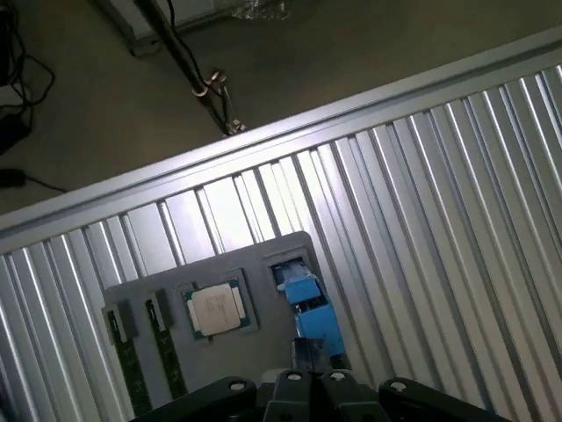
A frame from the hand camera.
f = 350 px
Using depth, how far is the point at (162, 107) from the point at (335, 125)? ~98.7 cm
Using depth, how far is the point at (196, 306) from the disk at pixel (308, 307)? ~16.7 cm
Using depth, how far is the point at (211, 43) from the point at (97, 199)? ~100.7 cm
Using depth, how far is the point at (60, 181) from the point at (218, 103)? ~87.3 cm
Which of the disk at pixel (308, 307) and the point at (97, 199) is the camera farther from? The point at (97, 199) is the farther one.
depth from camera for the point at (162, 107) Roughly 117.2 cm.
I want to know how far the point at (60, 181) is from the camera. Looks like 116.1 cm.
